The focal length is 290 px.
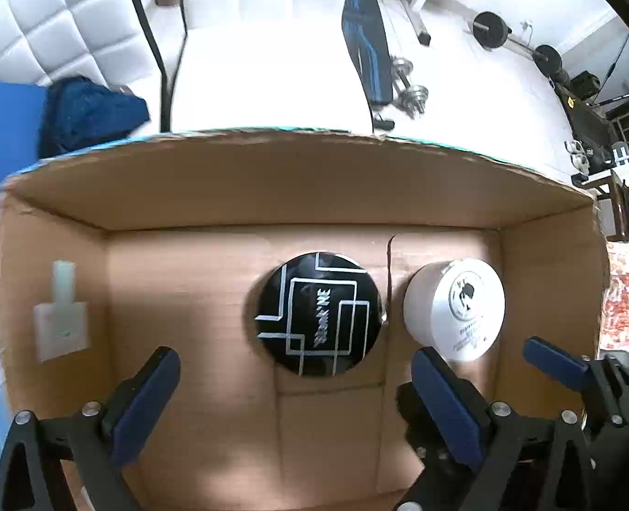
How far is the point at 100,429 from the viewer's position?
0.159ft

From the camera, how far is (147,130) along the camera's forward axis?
49.7cm

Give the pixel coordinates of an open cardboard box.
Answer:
(293, 183)

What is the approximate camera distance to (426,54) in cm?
116.4

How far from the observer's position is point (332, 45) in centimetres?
59.6

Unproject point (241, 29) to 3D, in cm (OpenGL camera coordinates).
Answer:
(-17.7, 59.9, -55.2)

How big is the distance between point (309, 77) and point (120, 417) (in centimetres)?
61.8

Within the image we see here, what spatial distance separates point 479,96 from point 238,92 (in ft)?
4.630

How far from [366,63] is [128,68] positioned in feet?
2.827

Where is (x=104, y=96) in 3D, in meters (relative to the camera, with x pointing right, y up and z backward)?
(-0.435, 0.346, -0.406)

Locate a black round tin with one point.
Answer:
(318, 313)

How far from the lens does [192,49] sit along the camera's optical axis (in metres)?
0.524

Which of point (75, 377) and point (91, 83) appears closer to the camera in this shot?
point (75, 377)

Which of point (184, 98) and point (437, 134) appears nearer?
point (184, 98)

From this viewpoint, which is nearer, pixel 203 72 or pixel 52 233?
pixel 52 233

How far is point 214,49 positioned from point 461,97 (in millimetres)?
1248

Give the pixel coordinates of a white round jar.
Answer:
[455, 310]

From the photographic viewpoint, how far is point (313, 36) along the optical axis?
58.9 centimetres

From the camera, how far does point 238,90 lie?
0.504 metres

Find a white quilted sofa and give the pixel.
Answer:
(62, 21)

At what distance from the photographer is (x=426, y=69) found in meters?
1.147
